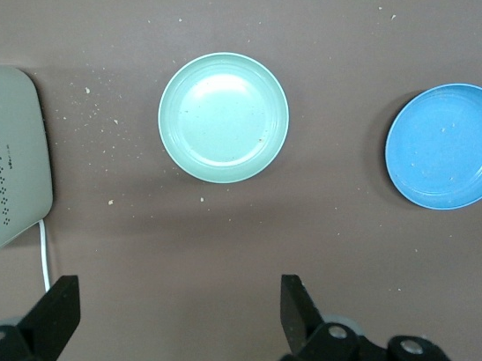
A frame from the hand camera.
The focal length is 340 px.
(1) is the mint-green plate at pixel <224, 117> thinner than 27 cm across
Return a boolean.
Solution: true
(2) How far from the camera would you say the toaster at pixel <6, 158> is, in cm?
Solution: 42.2 cm
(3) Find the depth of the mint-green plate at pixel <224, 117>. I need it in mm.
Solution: 537 mm
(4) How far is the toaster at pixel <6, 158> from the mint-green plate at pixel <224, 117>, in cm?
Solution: 30.7 cm
